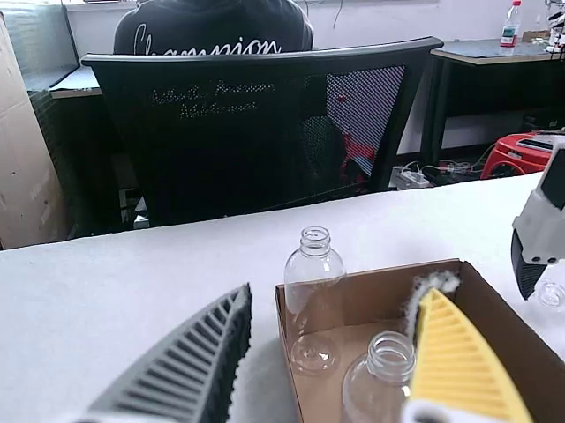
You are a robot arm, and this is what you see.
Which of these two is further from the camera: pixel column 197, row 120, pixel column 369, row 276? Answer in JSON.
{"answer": "pixel column 197, row 120"}
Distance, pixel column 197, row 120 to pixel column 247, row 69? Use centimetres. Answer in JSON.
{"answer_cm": 11.0}
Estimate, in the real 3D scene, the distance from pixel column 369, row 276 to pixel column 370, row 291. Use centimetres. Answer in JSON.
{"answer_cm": 1.7}
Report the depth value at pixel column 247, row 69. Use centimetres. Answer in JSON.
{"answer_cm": 59.0}
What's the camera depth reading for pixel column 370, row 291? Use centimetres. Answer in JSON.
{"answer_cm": 36.1}
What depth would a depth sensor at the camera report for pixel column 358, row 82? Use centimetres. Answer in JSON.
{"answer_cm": 63.1}
